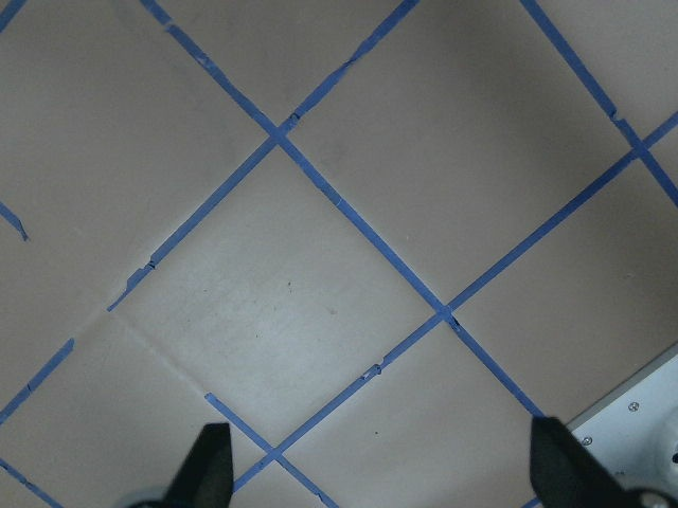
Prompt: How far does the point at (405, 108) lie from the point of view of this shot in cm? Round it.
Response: 45

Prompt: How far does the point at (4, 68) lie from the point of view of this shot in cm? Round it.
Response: 45

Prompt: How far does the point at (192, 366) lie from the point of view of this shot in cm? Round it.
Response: 52

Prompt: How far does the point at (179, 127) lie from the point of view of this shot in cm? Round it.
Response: 46

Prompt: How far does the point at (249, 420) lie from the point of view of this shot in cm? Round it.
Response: 54

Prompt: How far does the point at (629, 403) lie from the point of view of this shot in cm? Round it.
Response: 52

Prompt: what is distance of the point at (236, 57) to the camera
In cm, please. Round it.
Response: 44

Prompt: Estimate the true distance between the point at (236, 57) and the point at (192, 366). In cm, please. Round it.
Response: 31

